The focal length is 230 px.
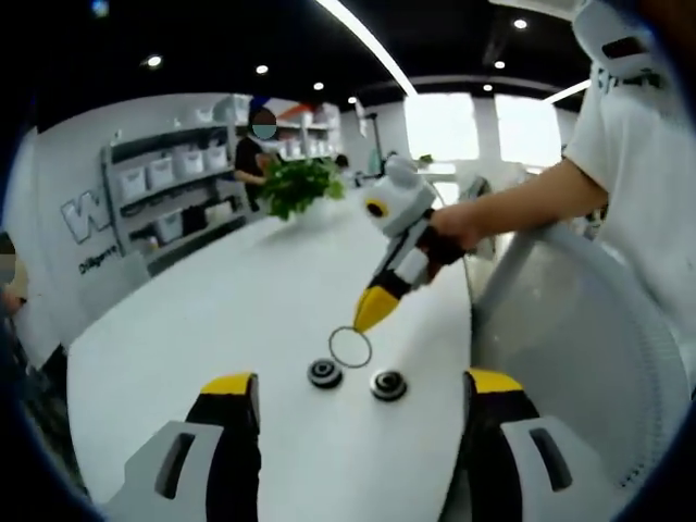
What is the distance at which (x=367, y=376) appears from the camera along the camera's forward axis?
278 millimetres

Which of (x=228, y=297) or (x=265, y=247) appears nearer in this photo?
(x=228, y=297)

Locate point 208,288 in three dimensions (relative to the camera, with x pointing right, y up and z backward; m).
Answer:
(-0.431, -0.061, -0.579)

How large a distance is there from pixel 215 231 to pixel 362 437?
294.4cm

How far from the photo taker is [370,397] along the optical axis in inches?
9.77

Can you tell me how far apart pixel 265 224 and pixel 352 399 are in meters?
1.136

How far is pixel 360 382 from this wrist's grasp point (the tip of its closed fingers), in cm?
17.8

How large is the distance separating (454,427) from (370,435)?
91 millimetres

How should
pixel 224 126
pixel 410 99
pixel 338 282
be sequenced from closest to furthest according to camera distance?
1. pixel 338 282
2. pixel 224 126
3. pixel 410 99

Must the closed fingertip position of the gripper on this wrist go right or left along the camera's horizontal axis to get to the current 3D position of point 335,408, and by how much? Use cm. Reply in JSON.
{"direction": "left", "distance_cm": 2.8}

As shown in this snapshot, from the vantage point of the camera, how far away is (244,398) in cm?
7.9

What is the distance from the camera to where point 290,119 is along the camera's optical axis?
3116mm

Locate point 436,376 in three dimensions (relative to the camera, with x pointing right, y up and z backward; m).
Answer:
(0.102, -0.138, -0.259)

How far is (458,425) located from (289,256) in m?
0.641

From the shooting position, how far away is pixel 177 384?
0.871 ft

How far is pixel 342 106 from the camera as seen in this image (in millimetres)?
4558

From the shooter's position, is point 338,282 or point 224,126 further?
point 224,126

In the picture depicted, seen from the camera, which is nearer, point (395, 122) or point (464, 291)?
point (464, 291)

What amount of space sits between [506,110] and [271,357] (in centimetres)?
586.2

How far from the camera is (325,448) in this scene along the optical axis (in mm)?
190

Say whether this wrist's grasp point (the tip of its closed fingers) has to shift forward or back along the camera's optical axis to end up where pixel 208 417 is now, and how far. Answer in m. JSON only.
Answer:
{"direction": "back", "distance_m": 0.054}

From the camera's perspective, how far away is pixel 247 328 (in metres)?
0.397

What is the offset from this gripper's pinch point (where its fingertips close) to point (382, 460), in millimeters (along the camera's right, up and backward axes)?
(23, -134, -56)

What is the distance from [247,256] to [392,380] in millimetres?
699

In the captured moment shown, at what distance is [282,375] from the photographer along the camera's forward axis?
292mm

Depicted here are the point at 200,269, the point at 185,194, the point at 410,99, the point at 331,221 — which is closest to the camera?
the point at 200,269

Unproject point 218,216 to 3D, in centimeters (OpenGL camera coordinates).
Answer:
(-153.5, 56.7, -221.7)
